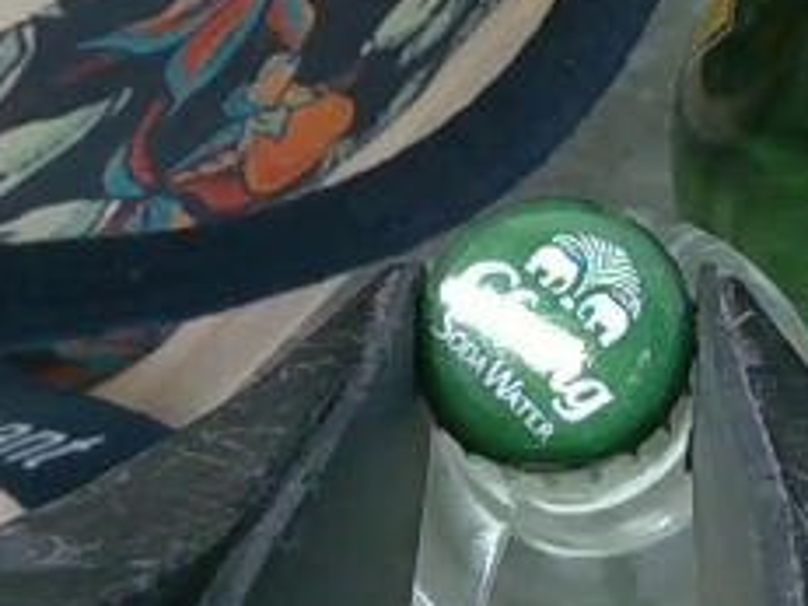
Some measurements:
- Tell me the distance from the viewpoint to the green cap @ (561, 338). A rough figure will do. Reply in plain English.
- Roughly 127 mm from the viewpoint.
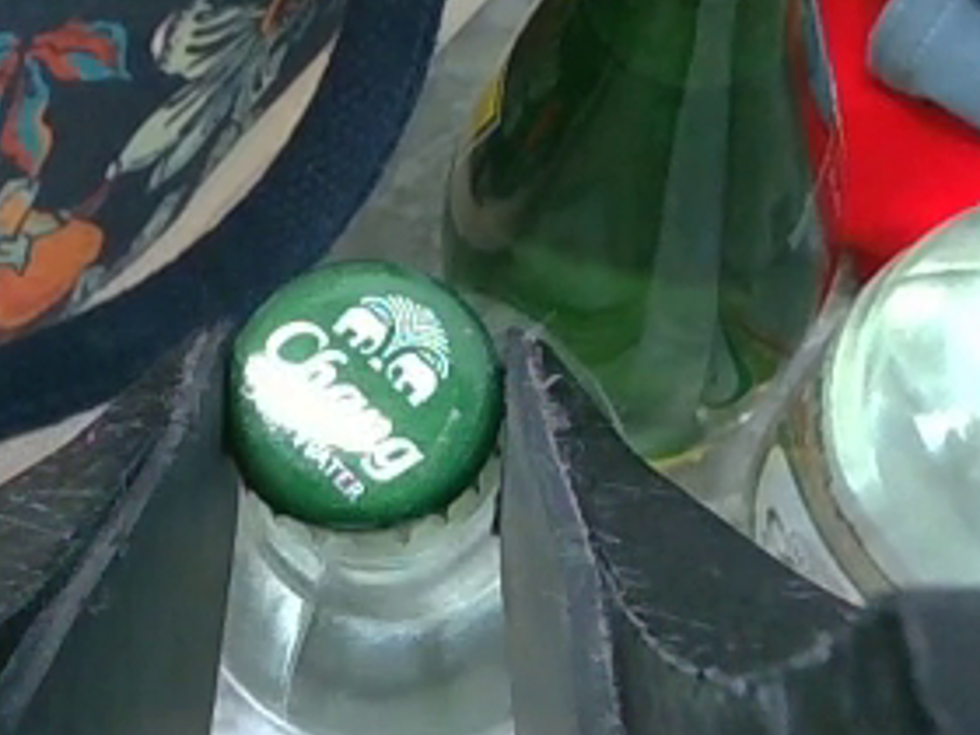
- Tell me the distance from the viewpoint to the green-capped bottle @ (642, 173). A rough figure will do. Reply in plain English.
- Roughly 182 mm from the viewpoint.
